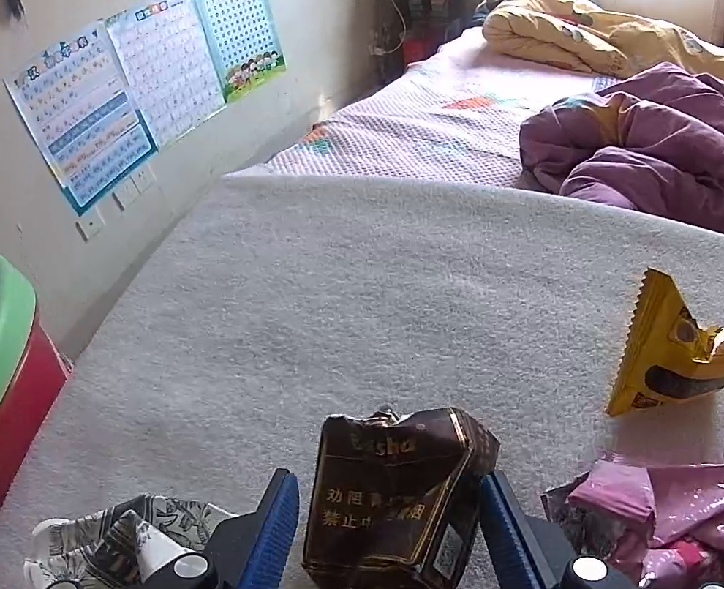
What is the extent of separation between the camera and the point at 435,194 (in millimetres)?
251

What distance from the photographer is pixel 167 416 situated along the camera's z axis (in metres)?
0.174

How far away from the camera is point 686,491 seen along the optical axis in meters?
0.098

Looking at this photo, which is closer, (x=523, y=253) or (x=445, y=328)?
(x=445, y=328)

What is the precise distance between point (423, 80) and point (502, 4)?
57.5cm

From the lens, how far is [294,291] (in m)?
0.213

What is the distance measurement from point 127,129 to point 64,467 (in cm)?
153.9

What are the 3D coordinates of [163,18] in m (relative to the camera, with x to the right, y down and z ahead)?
(-0.722, -1.042, 1.307)

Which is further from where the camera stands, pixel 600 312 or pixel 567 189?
pixel 567 189

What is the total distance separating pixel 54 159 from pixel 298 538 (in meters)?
1.506

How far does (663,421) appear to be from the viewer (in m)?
0.137

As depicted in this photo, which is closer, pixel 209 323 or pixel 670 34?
pixel 209 323

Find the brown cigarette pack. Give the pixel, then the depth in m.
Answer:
(396, 503), 0.105 m

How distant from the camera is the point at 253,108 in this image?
6.099ft

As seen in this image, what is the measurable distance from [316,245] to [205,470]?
127mm

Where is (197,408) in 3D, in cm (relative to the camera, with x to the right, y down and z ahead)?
(-6.9, 4.5, 17.5)

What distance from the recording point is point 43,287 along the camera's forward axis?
1231 mm

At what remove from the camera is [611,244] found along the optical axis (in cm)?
20.7
